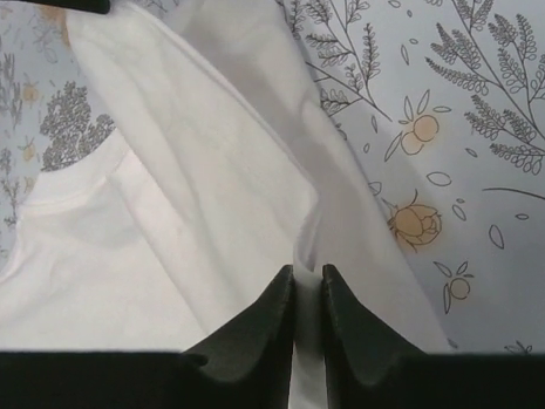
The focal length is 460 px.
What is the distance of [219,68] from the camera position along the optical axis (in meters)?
0.231

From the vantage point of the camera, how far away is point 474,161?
16.7 centimetres

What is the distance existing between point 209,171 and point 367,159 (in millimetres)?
66

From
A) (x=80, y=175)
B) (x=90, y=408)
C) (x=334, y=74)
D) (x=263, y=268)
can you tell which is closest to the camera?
(x=90, y=408)

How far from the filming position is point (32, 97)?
1.185ft

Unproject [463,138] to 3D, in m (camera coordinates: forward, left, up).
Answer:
(0.170, -0.073, 0.025)

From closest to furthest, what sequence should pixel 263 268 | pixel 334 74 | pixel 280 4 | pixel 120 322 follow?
pixel 263 268
pixel 334 74
pixel 280 4
pixel 120 322

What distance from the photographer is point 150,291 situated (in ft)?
0.859

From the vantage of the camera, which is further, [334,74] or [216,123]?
[334,74]

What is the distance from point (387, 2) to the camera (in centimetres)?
19.5

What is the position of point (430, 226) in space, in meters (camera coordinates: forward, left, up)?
(0.174, -0.061, -0.009)

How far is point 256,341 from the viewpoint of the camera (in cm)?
8.5

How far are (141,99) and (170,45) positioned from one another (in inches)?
1.06

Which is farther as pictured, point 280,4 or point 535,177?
point 280,4

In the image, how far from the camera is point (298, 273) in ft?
0.465

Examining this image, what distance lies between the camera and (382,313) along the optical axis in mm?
175

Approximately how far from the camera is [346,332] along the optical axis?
0.291 ft

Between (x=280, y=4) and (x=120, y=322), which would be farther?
(x=120, y=322)

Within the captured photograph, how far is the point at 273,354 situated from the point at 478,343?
0.110m

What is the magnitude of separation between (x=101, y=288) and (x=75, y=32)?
159 millimetres

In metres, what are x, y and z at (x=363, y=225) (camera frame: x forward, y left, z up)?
(0.184, -0.037, -0.009)

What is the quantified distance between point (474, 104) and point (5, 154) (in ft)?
1.156
